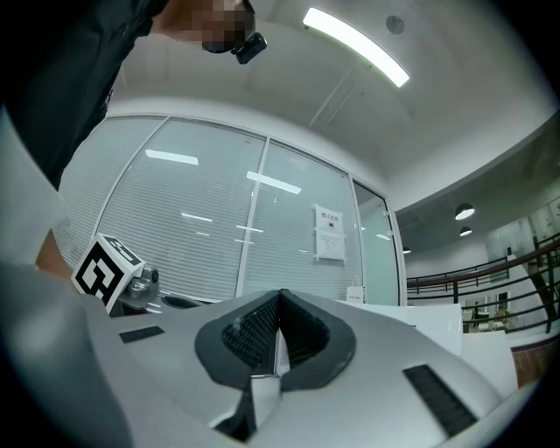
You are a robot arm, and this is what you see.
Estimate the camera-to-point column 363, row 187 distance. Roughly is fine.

The depth of point column 363, row 187 is 167 cm.

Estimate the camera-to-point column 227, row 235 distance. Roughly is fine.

The depth of point column 227, row 235 is 79 cm.

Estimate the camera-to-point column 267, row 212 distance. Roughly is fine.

The depth of point column 267, row 212 is 95 cm.

